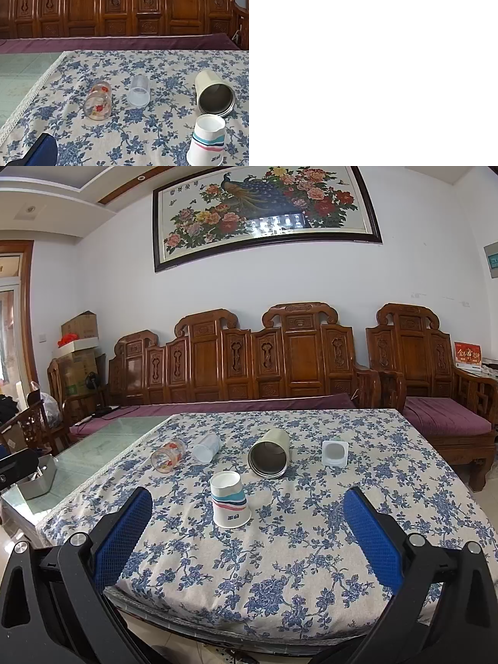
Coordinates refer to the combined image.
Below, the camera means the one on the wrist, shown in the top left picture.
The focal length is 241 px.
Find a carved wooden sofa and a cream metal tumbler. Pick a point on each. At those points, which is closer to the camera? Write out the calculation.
Carved wooden sofa: pixel (116, 3), depth: about 160.7 cm
Cream metal tumbler: pixel (214, 94), depth: about 57.6 cm
Depths: 57.6 < 160.7
Answer: cream metal tumbler
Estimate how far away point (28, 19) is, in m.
1.613
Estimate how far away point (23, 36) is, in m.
1.631
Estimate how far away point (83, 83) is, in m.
0.718
